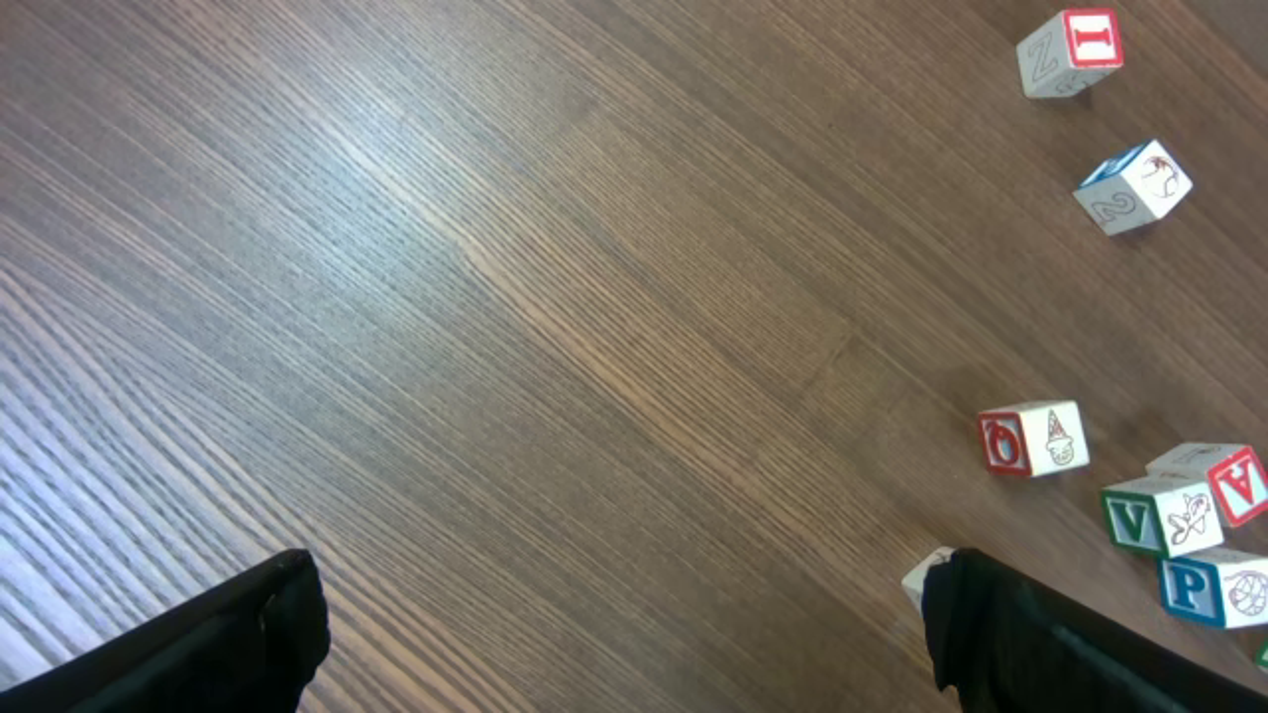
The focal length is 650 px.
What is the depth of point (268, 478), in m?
0.263
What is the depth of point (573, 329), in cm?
28.8
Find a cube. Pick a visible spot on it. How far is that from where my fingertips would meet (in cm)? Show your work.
Where the fingertips would meet: pixel (630, 585), depth ≈ 9.5 cm
Cube: pixel (1138, 187), depth ≈ 30.8 cm
Forward = object depth - fingertip depth = 30.8 - 9.5 = 21.3 cm
Right of the fingertips ≈ 24.4 cm
Down from the fingertips ≈ -11.7 cm
Distance = √(forward² + right² + down²) = √(21.3² + 24.4² + (-11.7)²) = 34.4 cm
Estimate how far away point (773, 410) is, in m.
0.299
